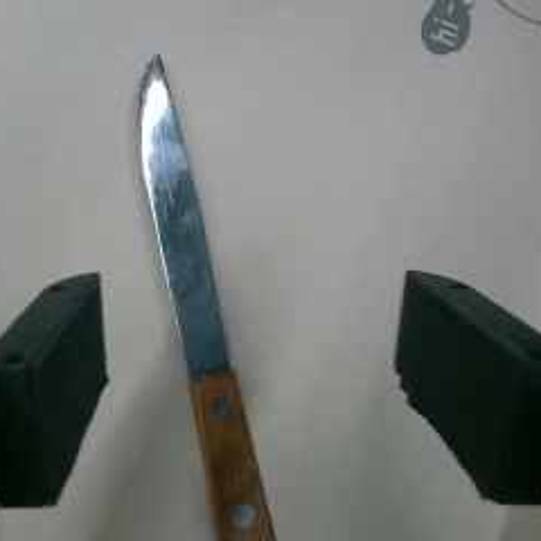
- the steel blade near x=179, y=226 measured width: 1.5 cm
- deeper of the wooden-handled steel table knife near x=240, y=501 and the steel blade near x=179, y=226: the steel blade
